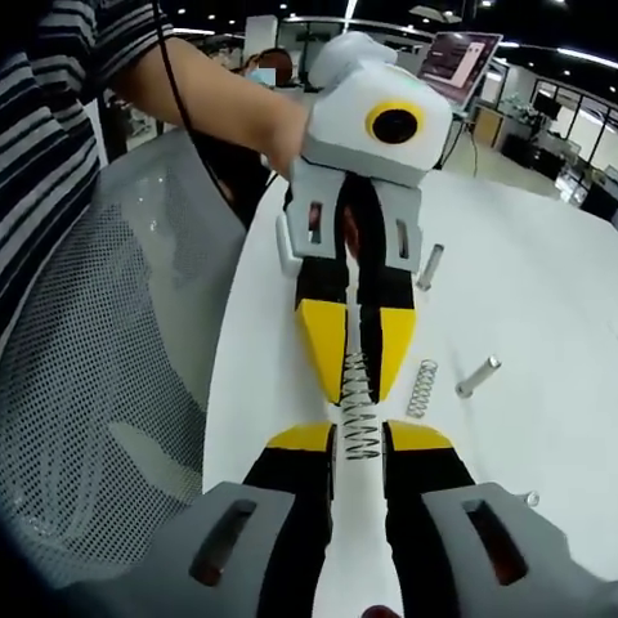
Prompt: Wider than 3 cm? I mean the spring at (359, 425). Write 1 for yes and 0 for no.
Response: 0

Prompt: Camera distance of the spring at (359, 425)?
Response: Roughly 5 in from the viewpoint.

